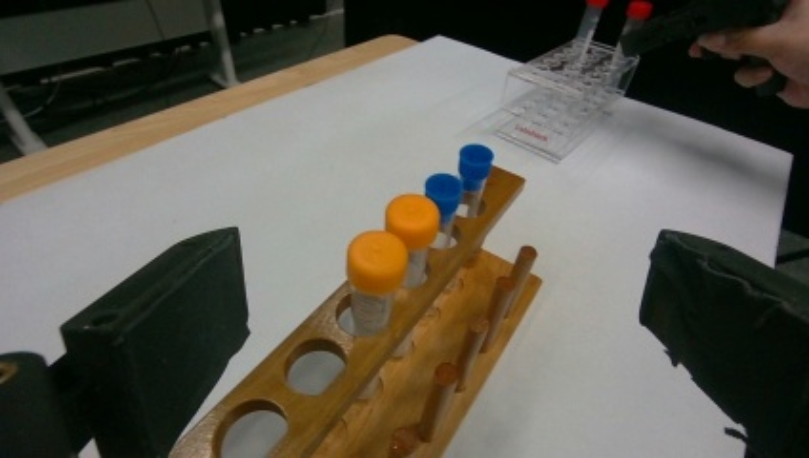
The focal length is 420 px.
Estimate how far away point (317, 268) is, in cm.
29.8
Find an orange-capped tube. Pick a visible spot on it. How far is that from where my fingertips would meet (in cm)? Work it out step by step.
Where the fingertips would meet: at (439, 257), depth ~ 11.4 cm
Orange-capped tube: at (378, 250), depth ~ 14.1 cm
Ahead = object depth - fingertip depth = 14.1 - 11.4 = 2.7 cm
Right of the fingertips ~ -1.8 cm
Down from the fingertips ~ 0.0 cm
Total distance = sqrt(ahead**2 + right**2 + down**2) = sqrt(2.7**2 + (-1.8)**2 + 0.0**2) = 3.2 cm
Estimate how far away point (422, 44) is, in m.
0.65
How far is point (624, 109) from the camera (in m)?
0.53
